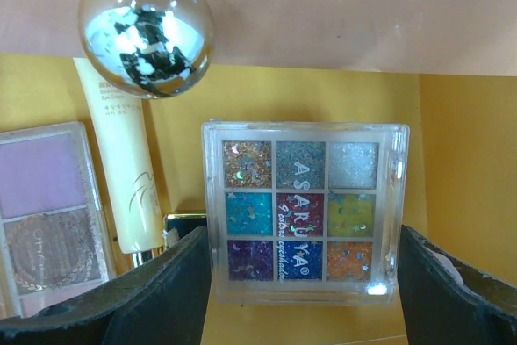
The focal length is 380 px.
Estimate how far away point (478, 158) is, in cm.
14.5
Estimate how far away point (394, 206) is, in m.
0.134
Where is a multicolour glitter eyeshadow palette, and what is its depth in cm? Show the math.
Location: (305, 179)
Endpoints: (207, 212), (401, 214)
Size in the image = √((401 - 207)² + (214 - 212)²) = 194 px
Physical size ≈ 6.8 cm
Distance from the camera = focal length × physical size / size in the image = 380 × 6.8 / 194 = 13.3 cm
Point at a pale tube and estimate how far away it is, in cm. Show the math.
Location: (116, 109)
Endpoints: (102, 162), (148, 151)
Size in the image = √((148 - 102)² + (162 - 151)²) = 47 px
Physical size ≈ 1.9 cm
Distance from the camera = focal length × physical size / size in the image = 380 × 1.9 / 47 = 15.4 cm
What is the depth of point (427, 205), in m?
0.191
